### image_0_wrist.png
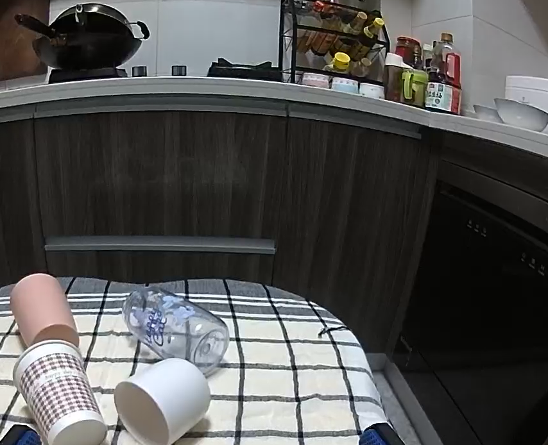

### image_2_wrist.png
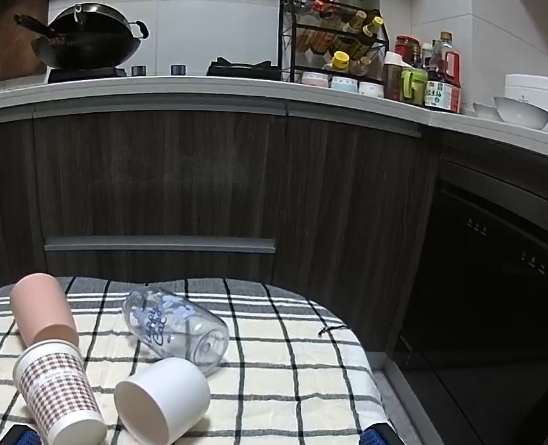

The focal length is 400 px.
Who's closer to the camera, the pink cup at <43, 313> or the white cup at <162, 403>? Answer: the white cup
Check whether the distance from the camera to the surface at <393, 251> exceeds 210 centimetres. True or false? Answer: false
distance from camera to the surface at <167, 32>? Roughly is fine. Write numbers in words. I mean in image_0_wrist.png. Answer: one hundred thirty-three centimetres
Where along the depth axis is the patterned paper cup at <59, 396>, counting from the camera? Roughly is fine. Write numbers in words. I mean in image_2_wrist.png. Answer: twenty-six centimetres
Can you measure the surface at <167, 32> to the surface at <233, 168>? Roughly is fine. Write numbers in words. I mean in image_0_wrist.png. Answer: seventy-seven centimetres
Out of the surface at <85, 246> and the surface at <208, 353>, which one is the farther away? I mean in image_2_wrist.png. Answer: the surface at <85, 246>
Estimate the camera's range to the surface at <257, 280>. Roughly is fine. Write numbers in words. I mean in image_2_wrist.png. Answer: one hundred two centimetres
